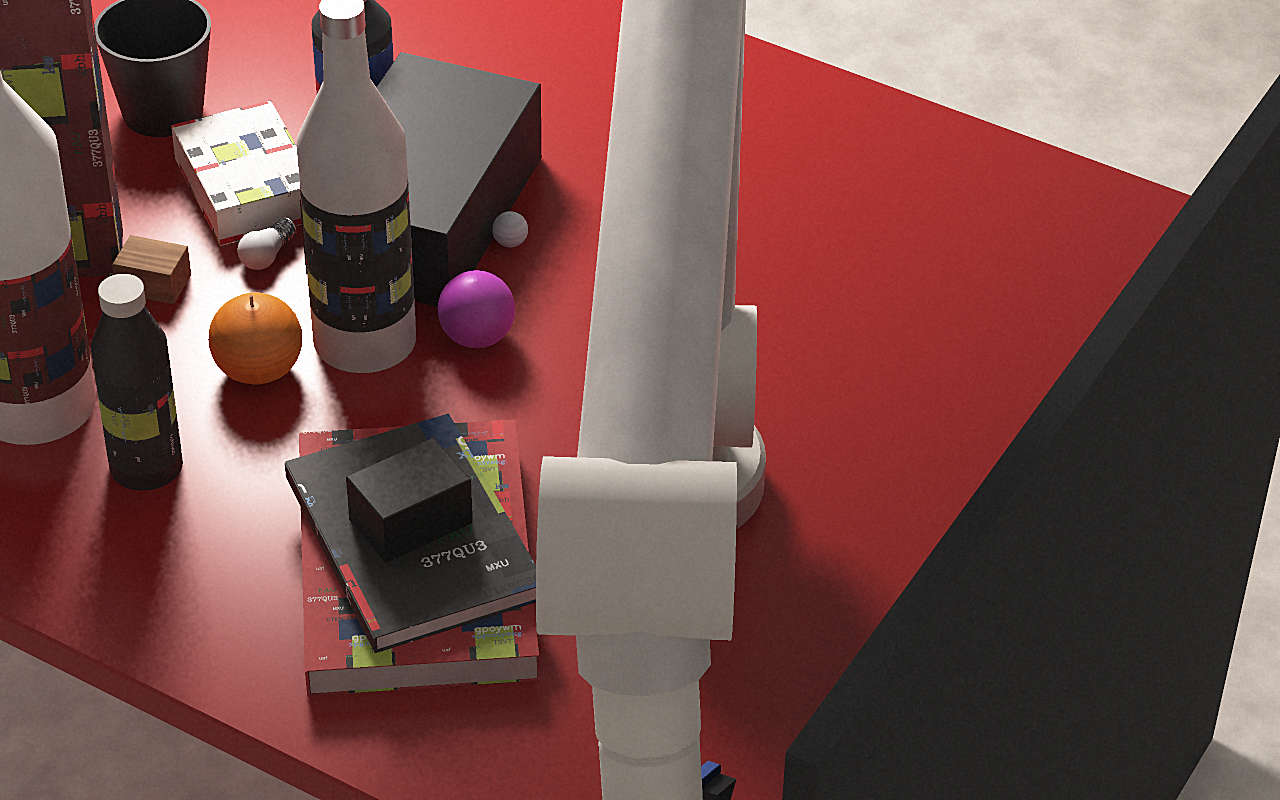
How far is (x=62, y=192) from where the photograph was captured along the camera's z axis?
2.02m

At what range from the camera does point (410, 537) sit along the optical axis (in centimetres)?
198.7

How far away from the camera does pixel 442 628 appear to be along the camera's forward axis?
1966 millimetres

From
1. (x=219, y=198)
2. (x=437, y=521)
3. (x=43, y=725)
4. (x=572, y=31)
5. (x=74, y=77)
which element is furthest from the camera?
(x=43, y=725)

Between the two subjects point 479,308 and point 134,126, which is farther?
point 134,126

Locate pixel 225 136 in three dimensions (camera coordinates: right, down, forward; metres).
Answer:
(-0.322, -0.205, 2.323)

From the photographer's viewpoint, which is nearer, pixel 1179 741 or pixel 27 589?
pixel 27 589

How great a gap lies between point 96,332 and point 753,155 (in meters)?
0.59

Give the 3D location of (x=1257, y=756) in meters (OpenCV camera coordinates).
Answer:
(0.560, 0.323, 2.712)

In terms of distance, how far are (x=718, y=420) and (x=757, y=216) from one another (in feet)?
1.19

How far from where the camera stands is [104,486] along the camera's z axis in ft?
6.87

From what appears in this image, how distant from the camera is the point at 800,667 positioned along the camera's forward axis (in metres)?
1.98

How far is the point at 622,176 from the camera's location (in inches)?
68.11

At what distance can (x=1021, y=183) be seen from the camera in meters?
2.35

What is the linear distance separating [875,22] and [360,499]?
167.8 cm

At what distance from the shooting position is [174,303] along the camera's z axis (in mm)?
2234

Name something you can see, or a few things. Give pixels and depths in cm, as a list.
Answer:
- ball (476, 309): 216.3 cm
- box (240, 169): 229.4 cm

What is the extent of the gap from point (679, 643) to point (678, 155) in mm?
300
